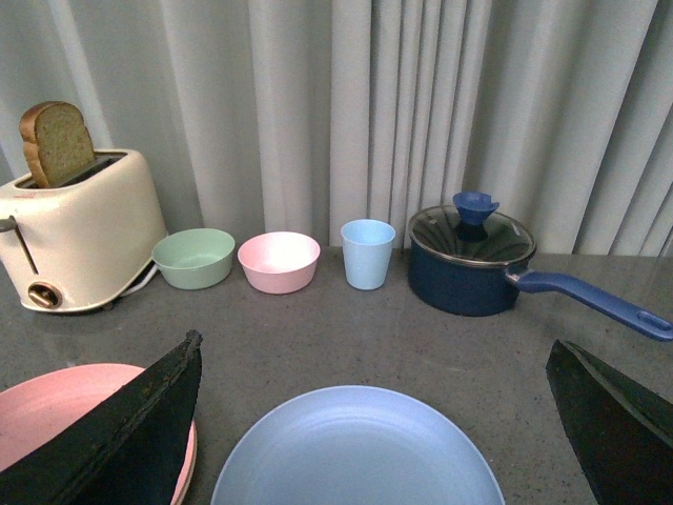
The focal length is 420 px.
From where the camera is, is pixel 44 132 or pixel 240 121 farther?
pixel 240 121

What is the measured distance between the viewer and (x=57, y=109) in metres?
0.521

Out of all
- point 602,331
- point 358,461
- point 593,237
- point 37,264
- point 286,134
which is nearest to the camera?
point 358,461

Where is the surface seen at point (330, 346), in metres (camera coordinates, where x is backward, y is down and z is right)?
(-0.497, 0.106, -0.007)

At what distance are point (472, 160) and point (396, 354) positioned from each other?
337 millimetres

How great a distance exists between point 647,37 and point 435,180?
0.319 m

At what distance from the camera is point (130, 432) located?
7.0 centimetres

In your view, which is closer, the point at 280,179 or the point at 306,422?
the point at 306,422

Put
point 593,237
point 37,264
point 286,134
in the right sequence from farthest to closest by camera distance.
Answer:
point 593,237 > point 286,134 > point 37,264

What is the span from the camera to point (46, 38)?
57.9cm

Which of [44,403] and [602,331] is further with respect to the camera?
[602,331]

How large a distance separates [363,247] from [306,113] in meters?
0.217

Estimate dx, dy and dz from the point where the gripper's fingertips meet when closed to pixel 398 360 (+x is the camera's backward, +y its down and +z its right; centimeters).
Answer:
(-37.9, 9.5, 6.2)

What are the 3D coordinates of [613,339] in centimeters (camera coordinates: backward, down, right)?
(-51.2, 10.1, 34.1)

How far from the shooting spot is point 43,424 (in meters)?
0.387

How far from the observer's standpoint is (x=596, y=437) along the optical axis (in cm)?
8.4

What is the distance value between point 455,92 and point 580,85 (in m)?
0.179

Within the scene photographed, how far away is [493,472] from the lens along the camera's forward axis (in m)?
0.364

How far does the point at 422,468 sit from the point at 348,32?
49.7 centimetres

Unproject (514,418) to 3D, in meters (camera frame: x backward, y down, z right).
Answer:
(-0.411, 0.159, 0.176)

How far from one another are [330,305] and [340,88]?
0.967 ft

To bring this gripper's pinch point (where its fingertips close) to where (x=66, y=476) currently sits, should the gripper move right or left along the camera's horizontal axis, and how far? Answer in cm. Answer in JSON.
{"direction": "left", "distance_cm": 4.6}

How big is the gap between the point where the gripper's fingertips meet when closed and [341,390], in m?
0.322

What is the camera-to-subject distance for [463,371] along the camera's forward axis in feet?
1.524

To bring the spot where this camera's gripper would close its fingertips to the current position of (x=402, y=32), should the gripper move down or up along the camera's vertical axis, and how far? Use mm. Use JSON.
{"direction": "up", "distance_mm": 306}

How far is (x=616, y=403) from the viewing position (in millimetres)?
78

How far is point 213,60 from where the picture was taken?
0.576 meters
